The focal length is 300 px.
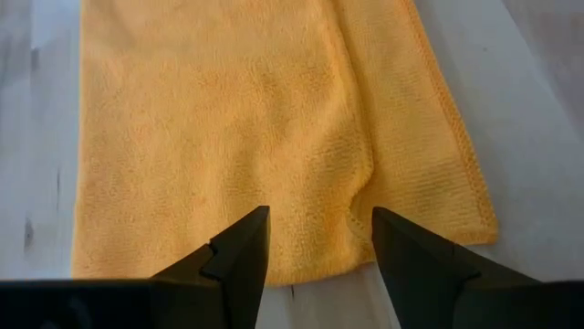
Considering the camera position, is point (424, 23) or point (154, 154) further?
point (154, 154)

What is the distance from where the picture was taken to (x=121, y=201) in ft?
0.576

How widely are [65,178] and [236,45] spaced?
149 millimetres

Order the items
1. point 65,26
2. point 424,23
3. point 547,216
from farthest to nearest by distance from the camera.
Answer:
point 65,26 > point 424,23 > point 547,216

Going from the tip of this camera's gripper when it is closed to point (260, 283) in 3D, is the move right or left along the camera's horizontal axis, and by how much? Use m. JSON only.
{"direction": "left", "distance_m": 0.020}

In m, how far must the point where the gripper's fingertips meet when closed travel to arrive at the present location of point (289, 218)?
0.033

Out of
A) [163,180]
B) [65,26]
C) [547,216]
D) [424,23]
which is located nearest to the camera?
[547,216]

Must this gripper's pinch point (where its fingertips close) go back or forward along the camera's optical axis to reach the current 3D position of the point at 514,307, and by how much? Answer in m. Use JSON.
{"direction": "back", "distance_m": 0.064}

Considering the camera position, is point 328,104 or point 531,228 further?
point 328,104

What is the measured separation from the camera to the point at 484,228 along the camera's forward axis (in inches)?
4.55

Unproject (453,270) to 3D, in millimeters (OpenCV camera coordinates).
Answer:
(33, 21, 61)

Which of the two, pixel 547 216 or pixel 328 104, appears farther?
pixel 328 104

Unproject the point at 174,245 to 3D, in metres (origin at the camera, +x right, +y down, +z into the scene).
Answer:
(-0.064, 0.042, 0.158)

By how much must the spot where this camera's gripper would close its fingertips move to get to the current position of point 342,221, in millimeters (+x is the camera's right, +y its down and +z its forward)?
(11, 5, 21)

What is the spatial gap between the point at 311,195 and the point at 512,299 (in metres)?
0.096

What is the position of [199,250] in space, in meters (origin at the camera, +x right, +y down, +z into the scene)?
(-0.023, 0.020, 0.071)

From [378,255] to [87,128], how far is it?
203 millimetres

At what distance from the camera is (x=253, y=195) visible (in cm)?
14.8

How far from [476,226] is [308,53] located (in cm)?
11.3

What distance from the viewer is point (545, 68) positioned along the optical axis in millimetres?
122

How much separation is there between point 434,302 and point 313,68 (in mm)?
121

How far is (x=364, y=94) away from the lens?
0.141 metres

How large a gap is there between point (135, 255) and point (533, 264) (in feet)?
0.618

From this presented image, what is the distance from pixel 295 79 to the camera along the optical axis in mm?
155

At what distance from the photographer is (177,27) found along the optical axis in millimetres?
188

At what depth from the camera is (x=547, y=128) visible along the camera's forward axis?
117 mm

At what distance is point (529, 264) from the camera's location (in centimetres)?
11.1
